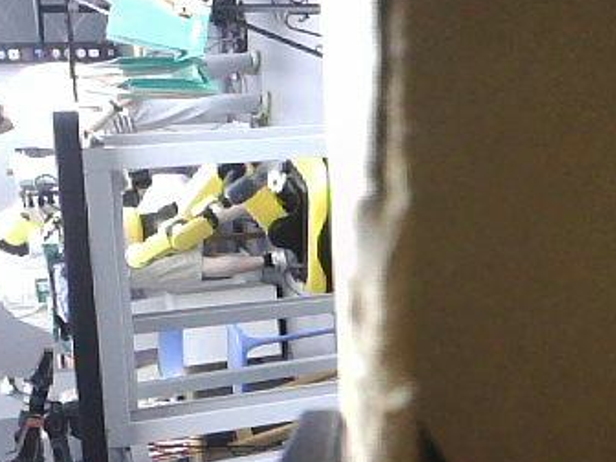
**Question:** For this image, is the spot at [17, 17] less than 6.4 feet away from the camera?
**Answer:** No.

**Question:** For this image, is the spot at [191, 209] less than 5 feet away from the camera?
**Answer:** No.

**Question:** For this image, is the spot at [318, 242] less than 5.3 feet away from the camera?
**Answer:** No.

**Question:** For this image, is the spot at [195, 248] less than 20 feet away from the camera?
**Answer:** Yes.

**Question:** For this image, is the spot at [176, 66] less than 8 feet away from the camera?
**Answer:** No.

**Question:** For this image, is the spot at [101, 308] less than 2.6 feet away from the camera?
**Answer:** No.

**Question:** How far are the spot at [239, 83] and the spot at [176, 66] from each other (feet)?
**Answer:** 1.7 feet.

